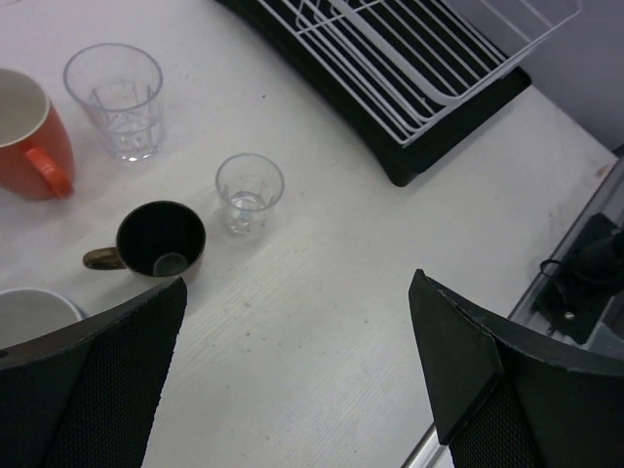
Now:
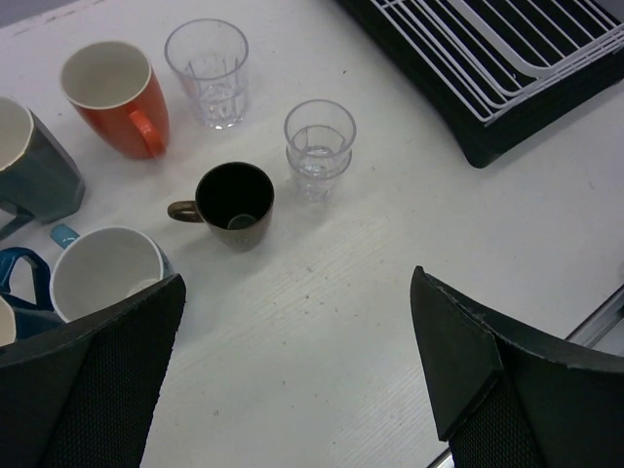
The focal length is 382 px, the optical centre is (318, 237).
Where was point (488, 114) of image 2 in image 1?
[406, 137]
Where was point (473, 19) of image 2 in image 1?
[388, 51]
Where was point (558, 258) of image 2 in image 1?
[478, 267]
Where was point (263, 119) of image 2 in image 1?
[183, 148]
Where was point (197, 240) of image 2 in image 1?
[118, 287]
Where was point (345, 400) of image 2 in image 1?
[298, 437]
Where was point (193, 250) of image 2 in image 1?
[115, 298]
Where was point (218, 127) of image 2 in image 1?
[133, 158]
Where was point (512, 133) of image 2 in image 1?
[428, 153]
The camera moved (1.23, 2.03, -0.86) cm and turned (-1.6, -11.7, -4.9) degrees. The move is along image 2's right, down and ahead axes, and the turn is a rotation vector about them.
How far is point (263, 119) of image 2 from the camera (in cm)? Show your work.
In image 1: (183, 148)
Lens distortion: small
Corrected for the turn = (183, 148) rotated by (1.6, 11.7, 4.9) degrees = (273, 134)
Shift in y = 134 − 119 = 15 px
Pixels from centre = 134 − 237 = -103 px
Depth = (focal length × move down − pixels from centre × move ahead) ÷ shift = (382 × 2.03 − (-103) × (-0.86)) ÷ 15 = (775.46 − 88.58) ÷ 15 = 686.88 ÷ 15 = 45.8 cm
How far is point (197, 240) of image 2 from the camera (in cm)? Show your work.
In image 1: (118, 287)
Lens distortion: small
Corrected for the turn = (118, 287) rotated by (1.6, 11.7, 4.9) degrees = (207, 260)
Shift in y = 260 − 240 = 20 px
Pixels from centre = 260 − 237 = 23 px
Depth = (focal length × move down − pixels from centre × move ahead) ÷ shift = (382 × 2.03 − 23 × (-0.86)) ÷ 20 = (775.46 − (-19.78)) ÷ 20 = 795.24 ÷ 20 = 39.8 cm
